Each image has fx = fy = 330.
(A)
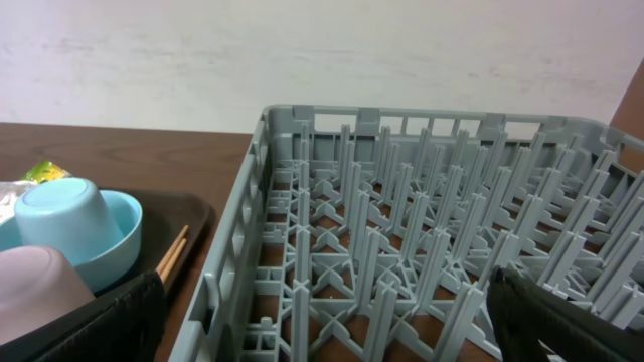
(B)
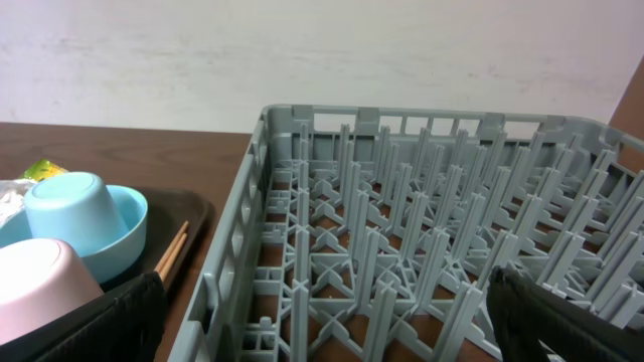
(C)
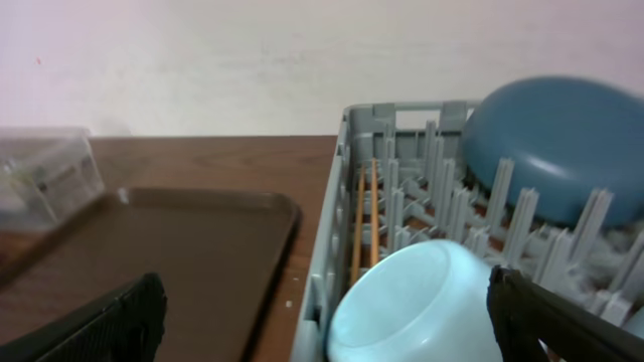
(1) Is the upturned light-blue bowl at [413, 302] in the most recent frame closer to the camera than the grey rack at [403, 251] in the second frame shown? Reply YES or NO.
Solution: YES
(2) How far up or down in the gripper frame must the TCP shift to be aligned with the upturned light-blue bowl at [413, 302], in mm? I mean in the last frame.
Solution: down: 60
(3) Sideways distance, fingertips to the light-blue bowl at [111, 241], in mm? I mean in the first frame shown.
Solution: left: 188
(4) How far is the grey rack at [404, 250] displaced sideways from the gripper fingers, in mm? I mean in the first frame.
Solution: right: 84
